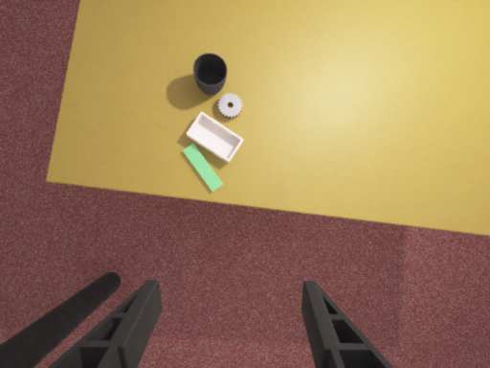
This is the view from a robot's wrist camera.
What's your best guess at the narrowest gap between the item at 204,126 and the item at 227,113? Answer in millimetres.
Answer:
about 20 mm
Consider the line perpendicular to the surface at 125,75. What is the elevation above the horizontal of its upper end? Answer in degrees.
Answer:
about 90°
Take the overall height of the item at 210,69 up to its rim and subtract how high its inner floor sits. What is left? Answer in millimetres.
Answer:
about 50 mm
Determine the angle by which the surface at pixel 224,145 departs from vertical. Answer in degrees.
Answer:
about 90°
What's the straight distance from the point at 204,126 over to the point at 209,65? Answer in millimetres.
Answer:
about 114 mm
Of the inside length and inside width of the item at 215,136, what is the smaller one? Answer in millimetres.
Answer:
about 43 mm
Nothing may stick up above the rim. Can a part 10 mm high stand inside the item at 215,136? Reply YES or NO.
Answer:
YES
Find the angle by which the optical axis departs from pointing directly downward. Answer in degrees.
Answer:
about 9°
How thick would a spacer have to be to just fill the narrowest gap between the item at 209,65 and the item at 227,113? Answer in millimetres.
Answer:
about 9 mm
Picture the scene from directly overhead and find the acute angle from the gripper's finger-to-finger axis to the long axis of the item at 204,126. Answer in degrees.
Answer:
about 32°
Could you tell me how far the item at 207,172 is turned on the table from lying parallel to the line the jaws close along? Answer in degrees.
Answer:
about 54°
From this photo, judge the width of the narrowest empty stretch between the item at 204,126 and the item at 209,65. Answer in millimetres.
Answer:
about 37 mm
